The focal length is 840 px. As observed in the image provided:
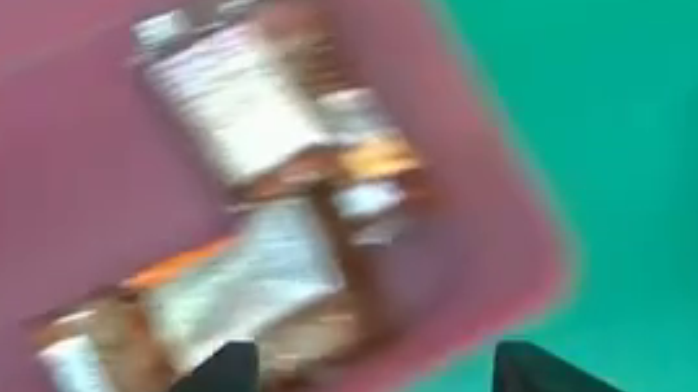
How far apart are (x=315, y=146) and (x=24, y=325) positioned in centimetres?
13.1

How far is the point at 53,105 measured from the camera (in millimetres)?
325

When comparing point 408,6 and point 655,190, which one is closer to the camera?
point 408,6

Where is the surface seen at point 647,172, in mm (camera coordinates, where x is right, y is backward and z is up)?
(127, -368, 10)

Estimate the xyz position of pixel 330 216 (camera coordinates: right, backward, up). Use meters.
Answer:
(-0.007, -0.316, -0.008)

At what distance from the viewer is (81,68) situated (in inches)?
12.96

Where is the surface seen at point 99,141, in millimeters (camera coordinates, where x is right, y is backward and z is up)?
(-98, -327, 21)

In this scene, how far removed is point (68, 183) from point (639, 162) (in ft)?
0.781

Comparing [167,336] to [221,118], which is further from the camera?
[221,118]

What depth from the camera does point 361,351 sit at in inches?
12.25

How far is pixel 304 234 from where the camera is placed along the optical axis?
0.998ft

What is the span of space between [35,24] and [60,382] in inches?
5.30

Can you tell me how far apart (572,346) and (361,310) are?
95 millimetres

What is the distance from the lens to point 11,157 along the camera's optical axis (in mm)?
320

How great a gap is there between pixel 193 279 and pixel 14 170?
0.286ft

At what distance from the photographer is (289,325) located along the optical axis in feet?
0.994

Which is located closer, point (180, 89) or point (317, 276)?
point (317, 276)

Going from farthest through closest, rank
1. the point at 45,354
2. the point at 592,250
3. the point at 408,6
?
the point at 592,250 > the point at 408,6 > the point at 45,354

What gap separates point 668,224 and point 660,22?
0.301ft

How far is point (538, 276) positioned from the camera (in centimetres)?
30.5

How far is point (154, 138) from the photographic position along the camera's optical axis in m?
0.331

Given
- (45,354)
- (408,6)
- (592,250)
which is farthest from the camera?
(592,250)

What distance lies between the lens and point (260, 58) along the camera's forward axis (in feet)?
1.119
